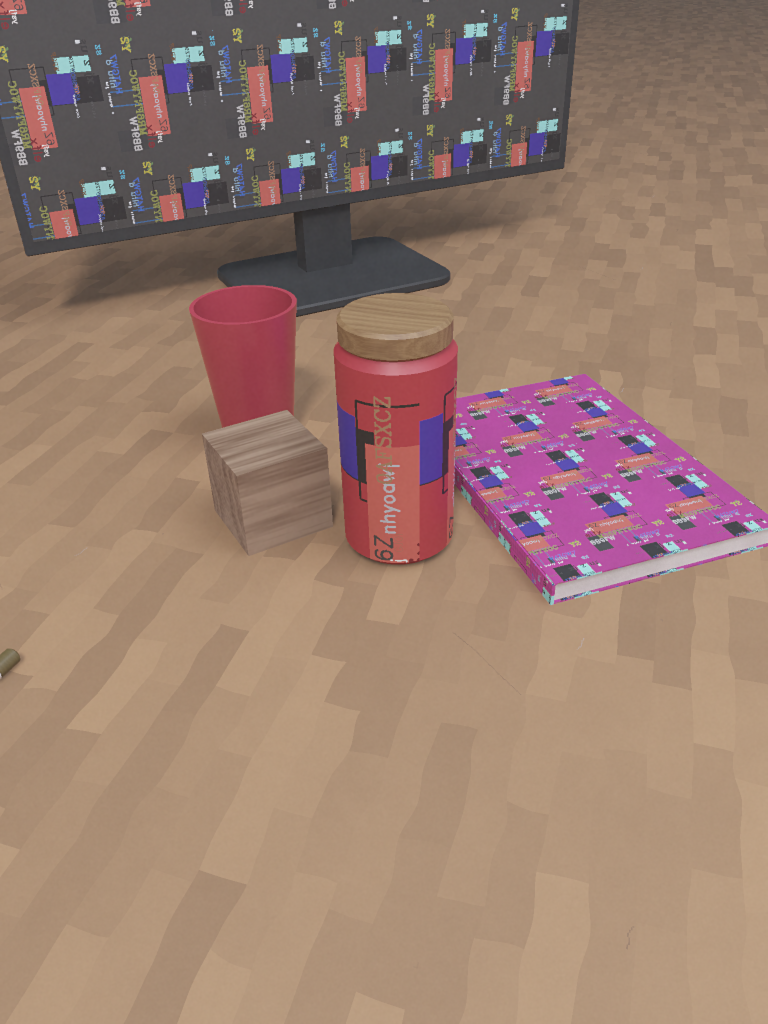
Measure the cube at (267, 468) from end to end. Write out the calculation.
Physical size ≈ 8.1 cm
Edge pixels: (254, 419), (288, 541)
Apparent size = √((288 - 254)² + (541 - 419)²) = 127 px
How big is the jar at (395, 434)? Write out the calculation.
Physical size ≈ 15.4 cm
Edge pixels: (395, 293), (395, 564)
Apparent size = 564 - 293 = 271 px
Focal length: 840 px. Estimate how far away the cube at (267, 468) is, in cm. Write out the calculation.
Distance from the camera = focal length × physical size / apparent size = 840 × 8.1 / 127 = 53.6 cm
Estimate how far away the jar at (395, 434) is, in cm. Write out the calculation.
Distance from the camera = focal length × physical size / apparent size = 840 × 15.4 / 271 = 47.7 cm
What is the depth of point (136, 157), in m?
0.760
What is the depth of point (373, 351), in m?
0.421
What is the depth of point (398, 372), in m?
0.424
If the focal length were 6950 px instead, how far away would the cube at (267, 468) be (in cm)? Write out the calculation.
Distance from the camera = focal length × physical size / apparent size = 6950 × 8.1 / 127 = 443.3 cm
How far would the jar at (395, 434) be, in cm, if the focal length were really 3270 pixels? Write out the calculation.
Distance from the camera = focal length × physical size / apparent size = 3270 × 15.4 / 271 = 185.8 cm
